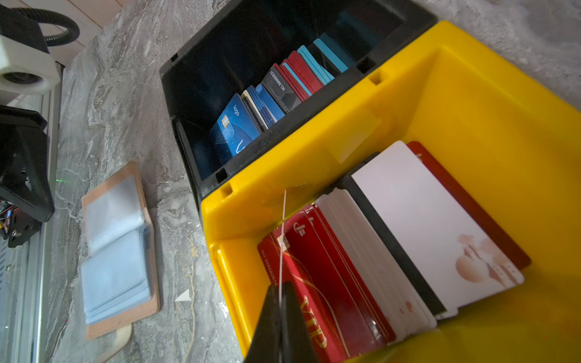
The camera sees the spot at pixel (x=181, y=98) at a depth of 17.6 cm.
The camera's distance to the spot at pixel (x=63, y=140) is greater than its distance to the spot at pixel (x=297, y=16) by 17.4 cm.
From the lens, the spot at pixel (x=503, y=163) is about 9.7 cm away.
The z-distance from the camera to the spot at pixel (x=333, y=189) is 15.1 cm.
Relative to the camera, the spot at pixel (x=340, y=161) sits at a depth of 13.4 cm.
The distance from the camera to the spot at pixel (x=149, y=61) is 31.3 cm.
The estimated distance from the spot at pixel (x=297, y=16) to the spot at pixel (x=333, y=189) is 14.3 cm.
